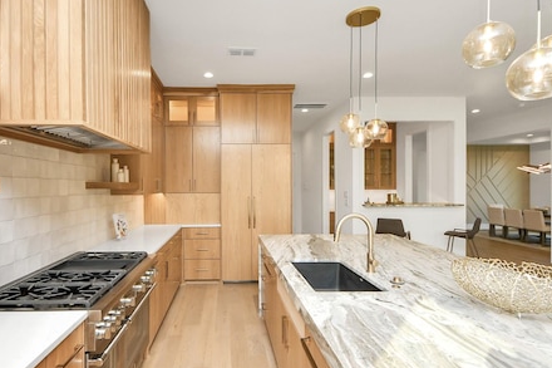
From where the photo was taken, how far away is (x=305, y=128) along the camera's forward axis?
25.8 ft

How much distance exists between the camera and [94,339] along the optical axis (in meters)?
1.25

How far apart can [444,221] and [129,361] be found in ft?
17.6

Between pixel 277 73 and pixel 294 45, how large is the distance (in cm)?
76

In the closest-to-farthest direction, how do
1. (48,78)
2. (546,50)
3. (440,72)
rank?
1. (48,78)
2. (546,50)
3. (440,72)

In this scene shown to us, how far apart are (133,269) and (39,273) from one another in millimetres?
544

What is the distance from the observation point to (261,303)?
3054 mm

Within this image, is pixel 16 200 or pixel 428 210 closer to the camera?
pixel 16 200

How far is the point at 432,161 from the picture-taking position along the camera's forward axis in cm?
618

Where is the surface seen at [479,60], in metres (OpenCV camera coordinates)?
(0.99, -0.61, 1.68)

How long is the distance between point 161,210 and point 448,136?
502 centimetres

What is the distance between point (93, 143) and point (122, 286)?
103 cm

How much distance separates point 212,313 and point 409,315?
8.43 feet

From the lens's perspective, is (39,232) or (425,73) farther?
(425,73)

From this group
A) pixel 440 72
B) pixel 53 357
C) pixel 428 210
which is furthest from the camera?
pixel 428 210

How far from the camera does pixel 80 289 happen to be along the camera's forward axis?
1.44 meters

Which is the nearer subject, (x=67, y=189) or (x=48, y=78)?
(x=48, y=78)

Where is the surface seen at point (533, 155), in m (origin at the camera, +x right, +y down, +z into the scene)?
(7.55, -0.86, 10.33)

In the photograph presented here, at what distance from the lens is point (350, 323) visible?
1126mm

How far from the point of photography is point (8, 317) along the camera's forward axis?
1.11 meters

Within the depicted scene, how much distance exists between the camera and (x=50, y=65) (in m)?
1.25

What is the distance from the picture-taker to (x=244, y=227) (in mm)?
4343

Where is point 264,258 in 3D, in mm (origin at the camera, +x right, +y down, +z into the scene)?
(-143, 699, 2849)
